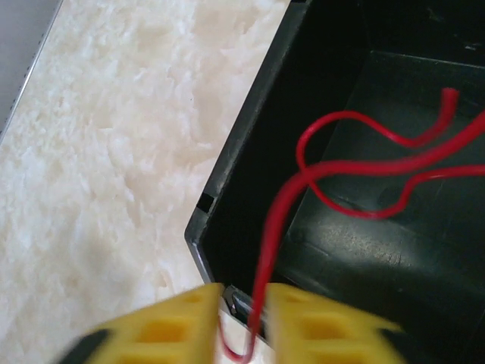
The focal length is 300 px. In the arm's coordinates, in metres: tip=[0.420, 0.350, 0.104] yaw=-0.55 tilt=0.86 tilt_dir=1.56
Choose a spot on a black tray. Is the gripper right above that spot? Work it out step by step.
Black tray: pixel (380, 58)
Spot straight below the gripper: (323, 282)
Error right in the image ≈ 0.044 m
Error up in the image ≈ 0.123 m
Image right, in the arm's axes = (cos(yaw), sin(yaw)) = (cos(-0.55), sin(-0.55)) = (0.853, -0.523)
Image up, in the arm's axes = (-sin(yaw), cos(yaw)) = (0.523, 0.853)
Move = error right * image right + error up * image up = 0.044 * (0.853, -0.523) + 0.123 * (0.523, 0.853) = (0.102, 0.082) m
Target = tip + move = (0.420, 0.350) + (0.102, 0.082) = (0.522, 0.432) m
Distance to move = sqrt(0.102^2 + 0.082^2) = 0.131 m
Lined up (within 0.02 m)? 0.131 >= 0.02, so no
